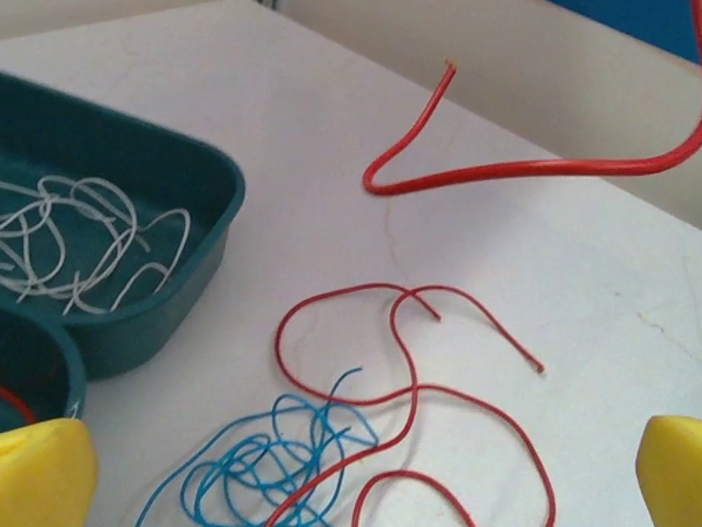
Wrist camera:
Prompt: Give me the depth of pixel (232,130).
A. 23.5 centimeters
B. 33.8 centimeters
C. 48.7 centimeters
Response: C

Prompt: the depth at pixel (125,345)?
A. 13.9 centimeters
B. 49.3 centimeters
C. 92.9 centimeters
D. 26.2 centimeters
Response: D

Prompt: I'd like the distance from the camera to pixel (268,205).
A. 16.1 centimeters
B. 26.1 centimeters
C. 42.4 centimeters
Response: C

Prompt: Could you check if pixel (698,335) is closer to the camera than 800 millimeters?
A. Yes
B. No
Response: A

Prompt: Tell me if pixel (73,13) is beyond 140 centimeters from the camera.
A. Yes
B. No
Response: B

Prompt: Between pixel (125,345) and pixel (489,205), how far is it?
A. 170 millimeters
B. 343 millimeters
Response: B

